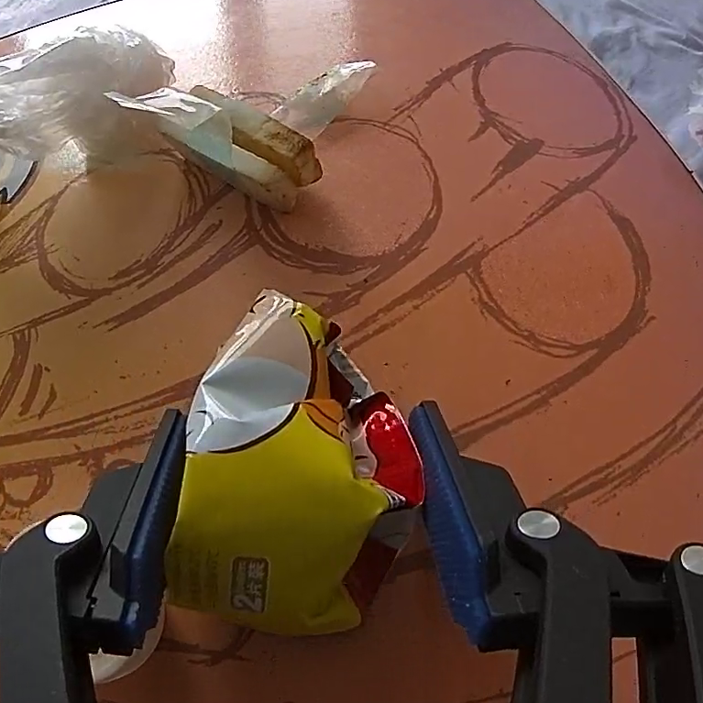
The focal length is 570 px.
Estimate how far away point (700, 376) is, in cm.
12.6
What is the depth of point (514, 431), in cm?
12.6
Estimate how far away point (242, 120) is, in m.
0.159
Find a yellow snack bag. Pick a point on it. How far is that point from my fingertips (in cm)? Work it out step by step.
Where the fingertips would meet: pixel (310, 432), depth ≈ 12.9 cm
Yellow snack bag: pixel (273, 521), depth ≈ 9.0 cm
Ahead = object depth − fingertip depth = 9.0 − 12.9 = -3.9 cm
Right of the fingertips ≈ -0.7 cm
Down from the fingertips ≈ 0.5 cm
Straight-line distance = √(ahead² + right² + down²) = √((-3.9)² + (-0.7)² + 0.5²) = 4.0 cm
